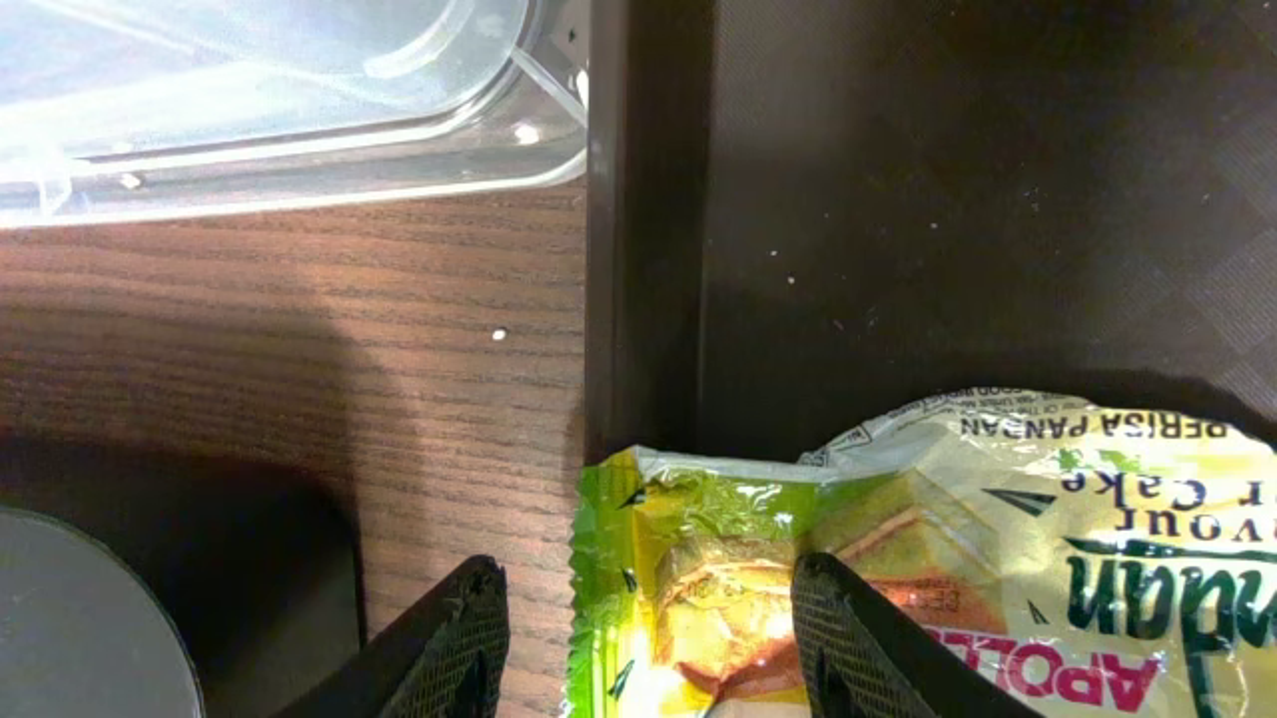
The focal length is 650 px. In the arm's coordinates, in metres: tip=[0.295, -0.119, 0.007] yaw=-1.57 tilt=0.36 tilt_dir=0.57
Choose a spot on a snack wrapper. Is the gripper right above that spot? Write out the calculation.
Snack wrapper: at (1058, 521)
Spot straight below the gripper: (637, 589)
Gap right in the picture ≈ 0.060 m
Gap up in the picture ≈ 0.011 m
Picture right, in the arm's axes = (cos(yaw), sin(yaw)) = (cos(-1.57), sin(-1.57)) = (0.001, -1.000)
Picture up, in the arm's axes = (-sin(yaw), cos(yaw)) = (1.000, 0.001)
Move = gap right × picture right + gap up × picture up = 0.060 × (0.001, -1.000) + 0.011 × (1.000, 0.001) = (0.011, -0.060) m
New position = tip + move = (0.295, -0.119) + (0.011, -0.060) = (0.306, -0.179) m
Length of the move = √(0.011² + (-0.060)²) = 0.061 m
Lined up (within 0.02 m)? 0.061 ≥ 0.02, so no
